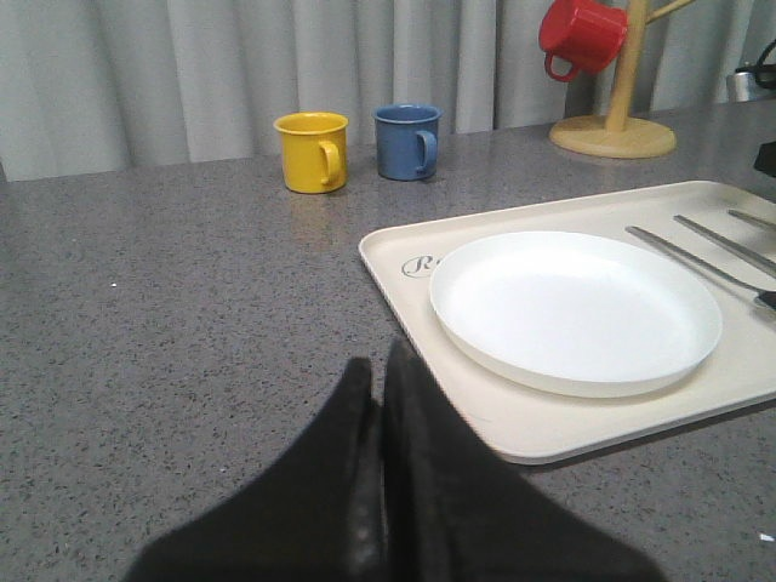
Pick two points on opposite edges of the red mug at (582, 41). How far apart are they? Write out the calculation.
Physical span ≈ 8.9 cm
Opposite edges: (540, 41), (622, 41)
Span in pixels = 622 - 540 = 82 px
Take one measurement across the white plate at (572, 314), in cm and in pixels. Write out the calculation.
Physical span ≈ 17.6 cm
Opposite edges: (431, 296), (720, 332)
Span in pixels = √((720 - 431)² + (332 - 296)²) = 291 px
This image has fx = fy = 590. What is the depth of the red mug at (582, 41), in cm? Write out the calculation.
Depth = focal length × physical span / span in pixels = 590 × 8.9 / 82 = 64.0 cm
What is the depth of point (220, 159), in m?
0.729
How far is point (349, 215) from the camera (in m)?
0.575
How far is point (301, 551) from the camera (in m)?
0.057
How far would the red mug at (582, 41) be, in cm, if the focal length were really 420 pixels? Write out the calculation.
Depth = focal length × physical span / span in pixels = 420 × 8.9 / 82 = 45.6 cm
